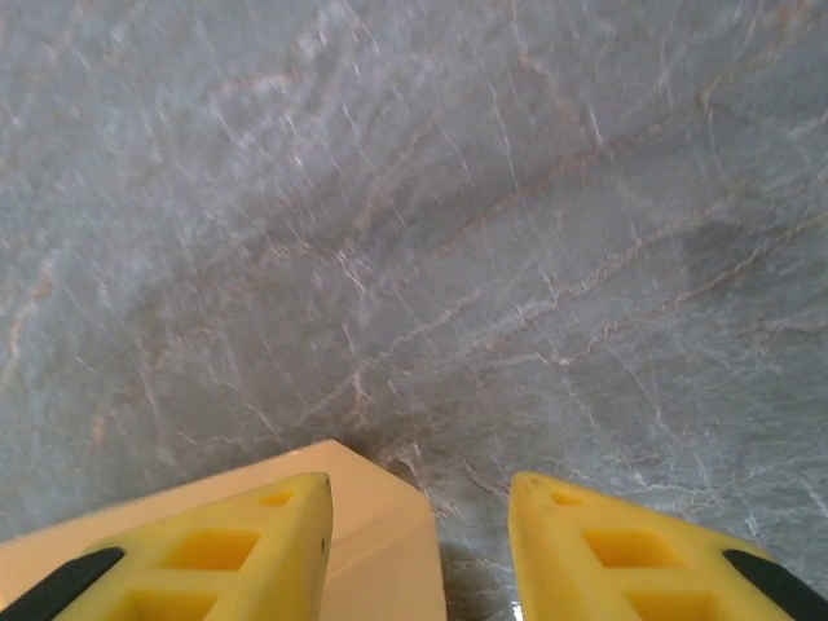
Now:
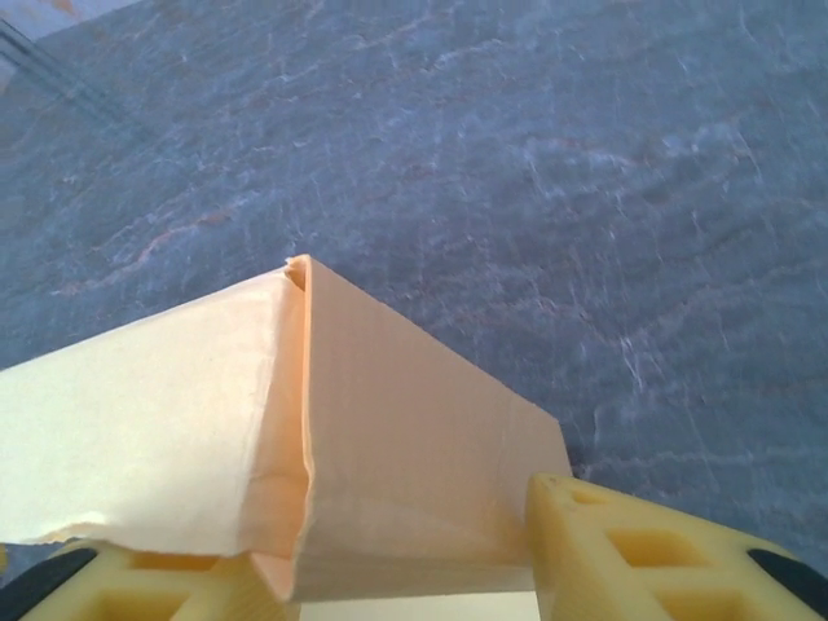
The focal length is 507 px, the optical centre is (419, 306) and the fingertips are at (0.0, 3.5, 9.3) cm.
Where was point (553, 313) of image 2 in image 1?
[287, 256]
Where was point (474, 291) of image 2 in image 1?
[231, 263]
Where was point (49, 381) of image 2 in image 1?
out of view
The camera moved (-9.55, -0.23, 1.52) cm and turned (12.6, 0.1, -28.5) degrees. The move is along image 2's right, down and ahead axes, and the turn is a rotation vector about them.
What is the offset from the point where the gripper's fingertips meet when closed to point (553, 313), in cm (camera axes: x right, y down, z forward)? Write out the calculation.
Match in image 1: (287, 256)
Lens distortion: small
Corrected for the turn = (287, 256) rotated by (-12.6, -0.1, 28.5) degrees = (300, 307)
Parallax in x = 300 - 553 = -253 px
Pixels from centre = 300 - 419 = -119 px
Depth = (focal length × move right - pixels from centre × move ahead) / parallax = (507 × (-9.55) - (-119) × 1.52) / (-253) = (-4841.85 - (-180.88)) / (-253) = -4660.97 / (-253) = 18.4 cm
Right of the camera = (x - centre x) × depth / focal length = (553 - 419) × 18.4 / 507 = 4.9 cm
Down from the camera = (y - centre y) × depth / focal length = (313 - 306) × 18.4 / 507 = 0.3 cm
From the fingertips = (right, down, depth) - fingertips = (4.9, 0.3, 18.4) - (0.0, 3.5, 9.3) = (4.9, -3.2, 9.1) cm
Between the fingers? no
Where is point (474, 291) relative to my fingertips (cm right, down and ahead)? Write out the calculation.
Match in image 1: (231, 263)
Lens distortion: small
Corrected for the turn = (231, 263) rotated by (-12.6, -0.1, 28.5) degrees = (248, 286)
Parallax in x = 248 - 474 = -226 px
Pixels from centre = 248 - 419 = -171 px
Depth = (focal length × move right - pixels from centre × move ahead) / parallax = (507 × (-9.55) - (-171) × 1.52) / (-226) = (-4841.85 - (-259.92)) / (-226) = -4581.93 / (-226) = 20.3 cm
Right of the camera = (x - centre x) × depth / focal length = (474 - 419) × 20.3 / 507 = 2.2 cm
Down from the camera = (y - centre y) × depth / focal length = (291 - 306) × 20.3 / 507 = -0.6 cm
From the fingertips = (right, down, depth) - fingertips = (2.2, -0.6, 20.3) - (0.0, 3.5, 9.3) = (2.2, -4.1, 11.0) cm
Between the fingers? no
